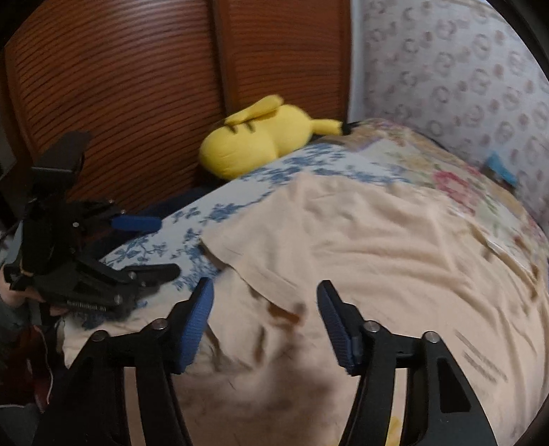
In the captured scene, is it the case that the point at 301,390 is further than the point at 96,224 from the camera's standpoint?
No

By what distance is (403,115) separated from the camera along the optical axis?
1530 mm

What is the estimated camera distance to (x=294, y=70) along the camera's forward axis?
0.734m

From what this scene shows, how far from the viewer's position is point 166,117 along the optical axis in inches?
22.78

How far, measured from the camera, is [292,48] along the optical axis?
66.6cm

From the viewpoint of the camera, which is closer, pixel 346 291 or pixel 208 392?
pixel 208 392

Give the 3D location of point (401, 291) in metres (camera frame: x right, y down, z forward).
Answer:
(0.109, 0.058, 0.158)

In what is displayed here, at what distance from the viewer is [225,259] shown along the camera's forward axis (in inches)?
7.09

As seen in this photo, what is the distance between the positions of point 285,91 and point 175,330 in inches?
35.91

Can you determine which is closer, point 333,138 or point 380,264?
point 380,264

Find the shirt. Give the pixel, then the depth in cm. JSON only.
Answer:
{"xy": [360, 239], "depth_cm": 19.8}

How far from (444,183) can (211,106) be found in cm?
98.8

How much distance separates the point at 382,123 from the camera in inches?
41.50

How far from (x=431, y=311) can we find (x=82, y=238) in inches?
12.47

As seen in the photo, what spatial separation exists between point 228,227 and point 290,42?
84.1 cm

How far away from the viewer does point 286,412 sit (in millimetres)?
101

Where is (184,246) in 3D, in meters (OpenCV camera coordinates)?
(-0.091, 0.023, 0.208)

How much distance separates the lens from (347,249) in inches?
7.63
